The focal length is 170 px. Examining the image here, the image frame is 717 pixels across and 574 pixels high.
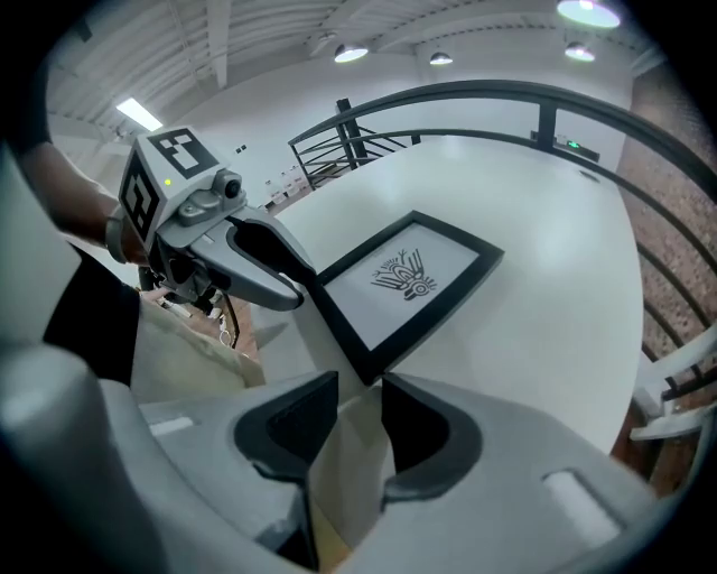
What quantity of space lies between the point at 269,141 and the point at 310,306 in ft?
13.274

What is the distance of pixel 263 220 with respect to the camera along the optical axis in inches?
6.19

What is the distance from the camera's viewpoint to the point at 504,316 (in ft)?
0.351

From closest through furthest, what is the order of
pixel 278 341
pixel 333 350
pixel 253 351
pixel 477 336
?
pixel 477 336 → pixel 333 350 → pixel 278 341 → pixel 253 351

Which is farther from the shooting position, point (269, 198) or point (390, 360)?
point (269, 198)

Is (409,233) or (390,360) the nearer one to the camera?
(390,360)

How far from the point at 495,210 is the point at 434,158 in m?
0.272

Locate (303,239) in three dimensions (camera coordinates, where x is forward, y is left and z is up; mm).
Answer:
(265, 94, 80)

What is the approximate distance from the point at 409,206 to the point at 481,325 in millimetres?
195

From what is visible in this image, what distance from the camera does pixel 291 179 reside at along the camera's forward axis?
3.083 metres

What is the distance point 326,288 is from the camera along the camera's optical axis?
17.5cm

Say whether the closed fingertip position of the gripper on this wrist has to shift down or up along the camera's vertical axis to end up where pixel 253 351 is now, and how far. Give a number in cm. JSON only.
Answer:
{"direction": "down", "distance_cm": 45.6}

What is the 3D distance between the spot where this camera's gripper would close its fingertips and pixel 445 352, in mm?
68

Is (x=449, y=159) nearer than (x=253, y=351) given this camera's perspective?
Yes

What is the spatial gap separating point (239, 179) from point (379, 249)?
0.530 feet

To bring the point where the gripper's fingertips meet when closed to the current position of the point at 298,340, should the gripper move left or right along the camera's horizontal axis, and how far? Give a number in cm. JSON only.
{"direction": "left", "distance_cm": 5.2}

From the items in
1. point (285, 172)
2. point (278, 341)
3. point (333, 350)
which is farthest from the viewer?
point (285, 172)

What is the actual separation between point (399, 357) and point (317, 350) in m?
0.070

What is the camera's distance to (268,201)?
3.082 meters

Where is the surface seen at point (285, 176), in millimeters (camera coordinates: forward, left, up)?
(2980, 1559, 2323)

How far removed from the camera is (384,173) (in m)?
0.346

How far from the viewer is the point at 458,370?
0.099 meters

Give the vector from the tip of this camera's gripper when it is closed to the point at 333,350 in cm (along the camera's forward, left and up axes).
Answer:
(3.1, 1.6, 0.0)

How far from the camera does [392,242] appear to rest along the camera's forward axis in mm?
188

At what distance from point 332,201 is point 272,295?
0.904 ft

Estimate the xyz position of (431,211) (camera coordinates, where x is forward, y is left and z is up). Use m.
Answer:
(0.211, -0.099, 0.106)

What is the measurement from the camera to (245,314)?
1.447 m
